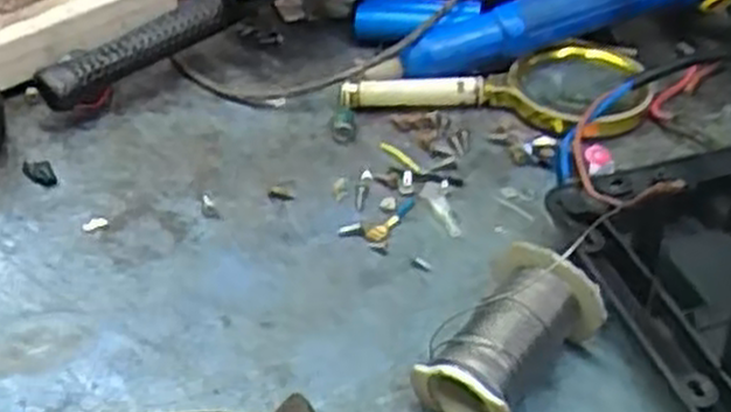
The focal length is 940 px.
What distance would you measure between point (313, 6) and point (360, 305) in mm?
232

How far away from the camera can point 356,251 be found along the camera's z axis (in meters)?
0.401

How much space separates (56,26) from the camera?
479 millimetres

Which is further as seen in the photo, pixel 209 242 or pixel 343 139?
pixel 343 139

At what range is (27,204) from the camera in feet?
1.402

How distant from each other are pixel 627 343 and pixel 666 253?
4.2 centimetres

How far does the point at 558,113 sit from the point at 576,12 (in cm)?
6.2

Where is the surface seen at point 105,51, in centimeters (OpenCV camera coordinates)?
(-13.0, -7.7, 46.4)

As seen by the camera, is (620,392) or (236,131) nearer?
(620,392)

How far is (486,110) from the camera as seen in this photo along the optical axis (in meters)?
0.469

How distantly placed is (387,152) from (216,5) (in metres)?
0.125

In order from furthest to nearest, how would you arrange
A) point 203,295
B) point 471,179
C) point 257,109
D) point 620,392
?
point 257,109, point 471,179, point 203,295, point 620,392

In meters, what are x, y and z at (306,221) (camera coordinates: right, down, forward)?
(-0.026, 0.007, 0.419)

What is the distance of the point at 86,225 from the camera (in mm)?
416

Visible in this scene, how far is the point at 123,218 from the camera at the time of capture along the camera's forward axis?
42.2cm

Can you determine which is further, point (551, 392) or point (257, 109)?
point (257, 109)

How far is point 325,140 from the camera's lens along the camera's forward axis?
45.9 centimetres

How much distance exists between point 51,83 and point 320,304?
18.7 cm

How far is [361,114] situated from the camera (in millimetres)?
472

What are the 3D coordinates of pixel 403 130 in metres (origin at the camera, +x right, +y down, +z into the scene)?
(0.019, -0.037, 0.465)

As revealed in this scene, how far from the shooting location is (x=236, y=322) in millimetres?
372

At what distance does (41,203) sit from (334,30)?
19.4cm

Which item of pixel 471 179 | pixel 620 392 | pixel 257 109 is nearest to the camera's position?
pixel 620 392
